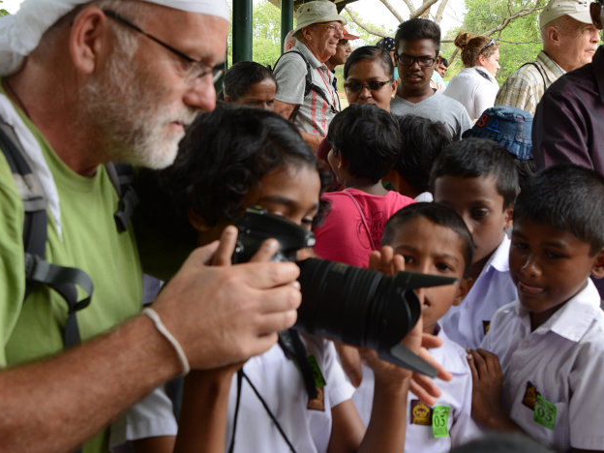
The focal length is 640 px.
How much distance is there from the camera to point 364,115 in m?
2.95

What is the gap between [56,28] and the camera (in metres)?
1.32

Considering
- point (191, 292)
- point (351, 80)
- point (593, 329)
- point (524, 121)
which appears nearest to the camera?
point (191, 292)

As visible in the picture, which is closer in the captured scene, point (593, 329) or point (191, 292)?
point (191, 292)

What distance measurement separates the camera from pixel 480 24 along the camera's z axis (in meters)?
17.4

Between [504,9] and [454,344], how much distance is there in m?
16.3

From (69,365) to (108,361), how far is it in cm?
6

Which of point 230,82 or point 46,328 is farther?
point 230,82

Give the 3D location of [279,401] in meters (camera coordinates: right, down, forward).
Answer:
(-0.05, 0.40, 1.47)

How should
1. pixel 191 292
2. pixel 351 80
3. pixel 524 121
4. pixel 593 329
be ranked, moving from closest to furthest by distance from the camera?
1. pixel 191 292
2. pixel 593 329
3. pixel 524 121
4. pixel 351 80

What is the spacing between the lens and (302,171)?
1544mm

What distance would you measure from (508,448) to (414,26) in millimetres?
3965

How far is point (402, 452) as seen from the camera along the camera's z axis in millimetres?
1437

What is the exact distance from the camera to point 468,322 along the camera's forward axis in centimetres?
241

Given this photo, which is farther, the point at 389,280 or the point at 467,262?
the point at 467,262

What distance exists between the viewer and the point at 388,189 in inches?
120

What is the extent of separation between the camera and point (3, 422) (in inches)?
37.1

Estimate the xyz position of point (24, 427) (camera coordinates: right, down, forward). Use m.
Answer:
(-0.41, 0.30, 0.96)

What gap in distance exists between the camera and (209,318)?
1.05 meters

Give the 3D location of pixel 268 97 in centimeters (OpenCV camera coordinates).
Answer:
(-22, -87, 431)

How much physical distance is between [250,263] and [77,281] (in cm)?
31

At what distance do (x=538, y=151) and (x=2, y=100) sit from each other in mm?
2061

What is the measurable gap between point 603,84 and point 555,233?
0.91m
